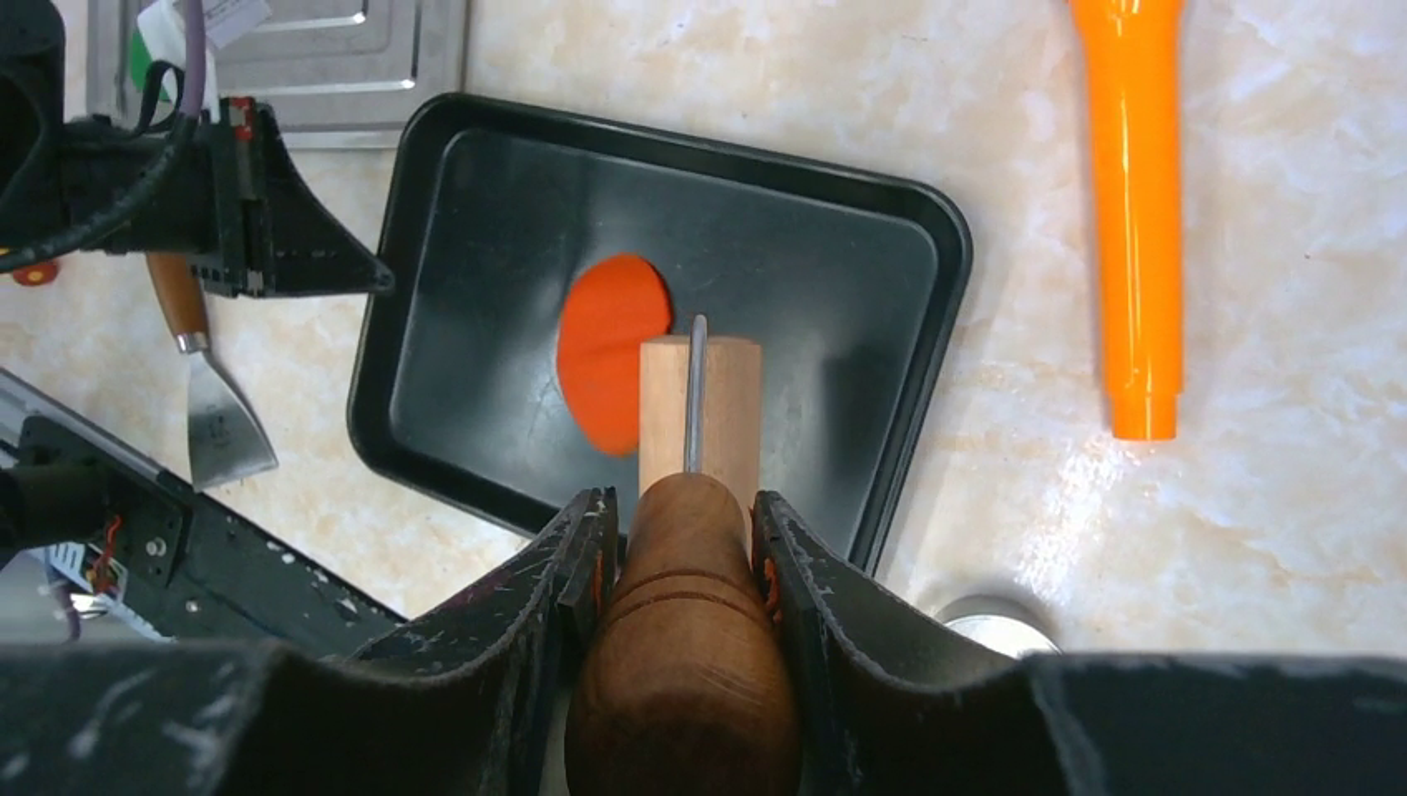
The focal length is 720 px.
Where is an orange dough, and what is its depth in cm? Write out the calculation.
Location: (618, 299)
Opposite edges: (585, 435), (632, 256)
Size in the image = sqrt((632 - 585)^2 + (435 - 256)^2) = 185 px
True size: about 10.9 cm
Depth = focal length * true size / size in the image = 720 * 10.9 / 185 = 42.4 cm
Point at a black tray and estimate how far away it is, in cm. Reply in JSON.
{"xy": [808, 249], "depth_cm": 38.3}
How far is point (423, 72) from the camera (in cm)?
46.1
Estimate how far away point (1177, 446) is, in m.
0.331
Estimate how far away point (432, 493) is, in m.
0.447
